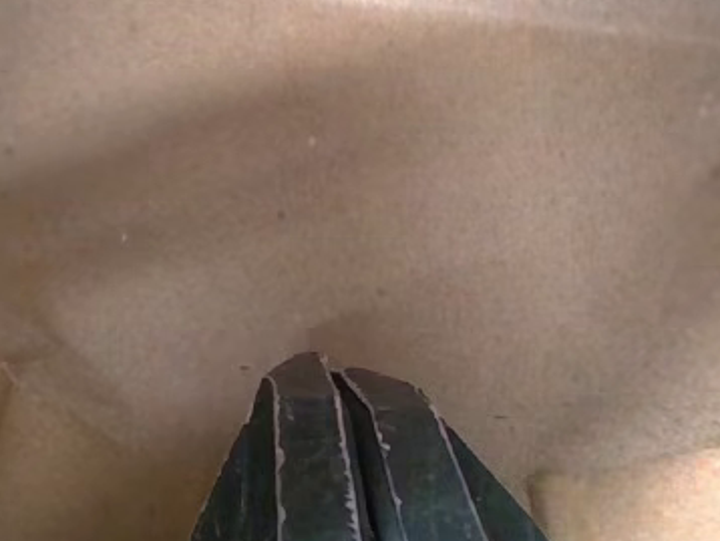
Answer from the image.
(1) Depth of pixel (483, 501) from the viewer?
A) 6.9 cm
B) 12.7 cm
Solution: A) 6.9 cm
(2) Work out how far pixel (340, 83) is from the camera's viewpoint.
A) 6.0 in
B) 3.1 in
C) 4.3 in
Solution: C) 4.3 in
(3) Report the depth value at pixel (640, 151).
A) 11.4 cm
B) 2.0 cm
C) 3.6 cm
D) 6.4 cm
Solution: A) 11.4 cm
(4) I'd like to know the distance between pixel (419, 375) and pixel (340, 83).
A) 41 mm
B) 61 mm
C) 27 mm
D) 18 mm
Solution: A) 41 mm
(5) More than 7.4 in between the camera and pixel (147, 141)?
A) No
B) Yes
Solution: A) No
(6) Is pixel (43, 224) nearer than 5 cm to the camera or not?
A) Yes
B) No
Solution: B) No
